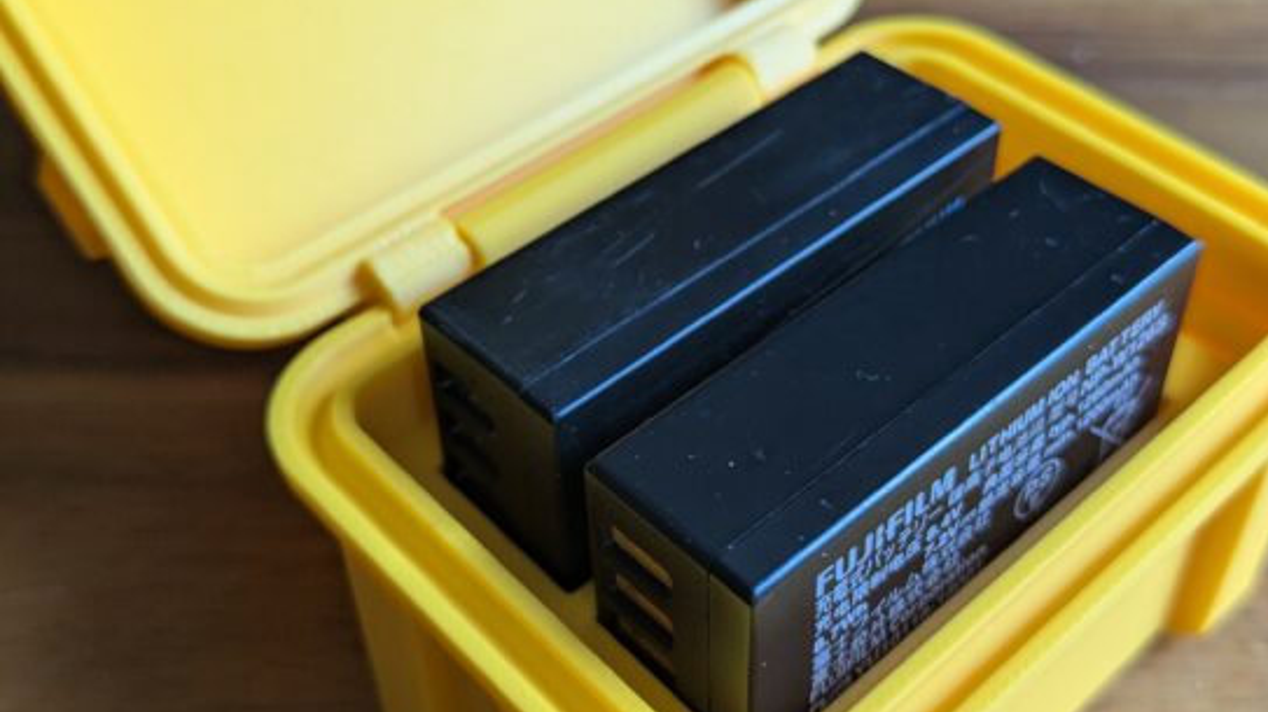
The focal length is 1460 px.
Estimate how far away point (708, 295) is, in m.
0.11
